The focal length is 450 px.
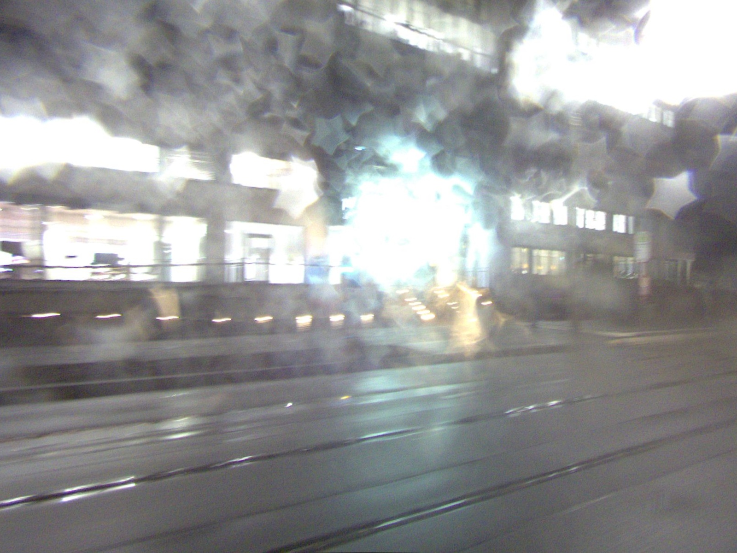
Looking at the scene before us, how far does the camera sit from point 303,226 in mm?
22233

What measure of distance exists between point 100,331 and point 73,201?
8855 mm

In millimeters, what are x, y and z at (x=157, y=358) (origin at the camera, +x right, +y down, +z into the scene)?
(-3918, 1460, 8419)

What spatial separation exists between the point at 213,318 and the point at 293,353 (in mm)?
5032

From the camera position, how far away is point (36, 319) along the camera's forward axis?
1133 centimetres

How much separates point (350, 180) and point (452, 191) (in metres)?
17.3

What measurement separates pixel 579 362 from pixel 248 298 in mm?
11522

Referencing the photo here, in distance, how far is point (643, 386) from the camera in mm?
6916

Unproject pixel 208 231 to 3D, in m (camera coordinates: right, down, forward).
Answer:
(-7.06, -1.92, 20.06)

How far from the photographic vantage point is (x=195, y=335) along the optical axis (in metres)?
12.1

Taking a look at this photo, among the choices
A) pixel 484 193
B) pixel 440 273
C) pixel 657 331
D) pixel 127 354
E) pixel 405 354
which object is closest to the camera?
pixel 127 354

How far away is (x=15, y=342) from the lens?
33.2 ft

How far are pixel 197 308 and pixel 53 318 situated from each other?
478 centimetres

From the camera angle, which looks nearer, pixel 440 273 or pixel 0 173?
pixel 0 173

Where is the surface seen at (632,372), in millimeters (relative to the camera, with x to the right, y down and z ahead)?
(4740, 1659, 8120)

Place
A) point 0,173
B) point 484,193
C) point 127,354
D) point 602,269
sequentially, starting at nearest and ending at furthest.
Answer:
1. point 127,354
2. point 0,173
3. point 484,193
4. point 602,269

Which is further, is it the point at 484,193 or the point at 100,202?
the point at 484,193

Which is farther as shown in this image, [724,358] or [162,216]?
[162,216]

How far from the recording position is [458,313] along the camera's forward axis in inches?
731

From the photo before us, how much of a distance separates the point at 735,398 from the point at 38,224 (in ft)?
68.4

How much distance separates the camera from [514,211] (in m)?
29.6

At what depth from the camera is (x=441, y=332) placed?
13.8 m

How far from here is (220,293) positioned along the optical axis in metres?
16.2
